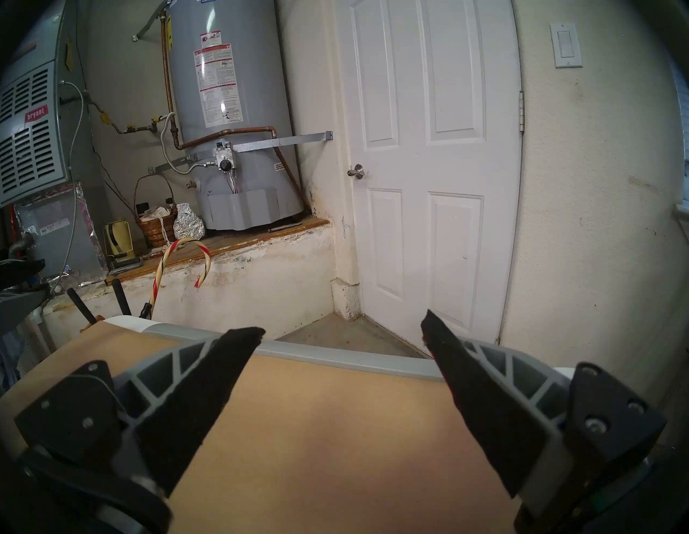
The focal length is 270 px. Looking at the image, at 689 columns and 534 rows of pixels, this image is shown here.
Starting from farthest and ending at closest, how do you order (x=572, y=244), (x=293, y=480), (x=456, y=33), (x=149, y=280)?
1. (x=149, y=280)
2. (x=456, y=33)
3. (x=572, y=244)
4. (x=293, y=480)

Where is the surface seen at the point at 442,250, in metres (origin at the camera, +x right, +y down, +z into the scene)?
(0.377, -0.065, 0.996)

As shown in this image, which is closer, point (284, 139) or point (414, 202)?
point (414, 202)

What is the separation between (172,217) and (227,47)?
89.6 centimetres

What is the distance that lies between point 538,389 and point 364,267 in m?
1.40

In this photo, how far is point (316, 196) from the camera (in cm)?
159.4

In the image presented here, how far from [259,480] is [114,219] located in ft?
5.88

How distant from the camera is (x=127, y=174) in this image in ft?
4.47

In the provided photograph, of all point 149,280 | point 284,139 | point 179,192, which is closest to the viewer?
point 149,280

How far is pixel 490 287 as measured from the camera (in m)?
0.87

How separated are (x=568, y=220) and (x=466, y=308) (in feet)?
1.61

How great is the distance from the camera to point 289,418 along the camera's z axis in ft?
0.65

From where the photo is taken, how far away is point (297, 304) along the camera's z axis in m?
1.51

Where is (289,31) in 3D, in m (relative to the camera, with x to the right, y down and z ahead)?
(-0.306, -1.315, 1.258)

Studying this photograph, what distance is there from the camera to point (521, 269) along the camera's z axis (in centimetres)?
73.4

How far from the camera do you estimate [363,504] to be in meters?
0.14

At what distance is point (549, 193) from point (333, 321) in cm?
129.8

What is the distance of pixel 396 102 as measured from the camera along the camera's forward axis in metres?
0.94

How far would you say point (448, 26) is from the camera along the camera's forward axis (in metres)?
0.67

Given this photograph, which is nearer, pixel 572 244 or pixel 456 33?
pixel 572 244

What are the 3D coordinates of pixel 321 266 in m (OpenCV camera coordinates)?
(-0.134, -0.008, 1.555)

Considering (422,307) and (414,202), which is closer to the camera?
(414,202)

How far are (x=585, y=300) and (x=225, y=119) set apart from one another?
1556 millimetres
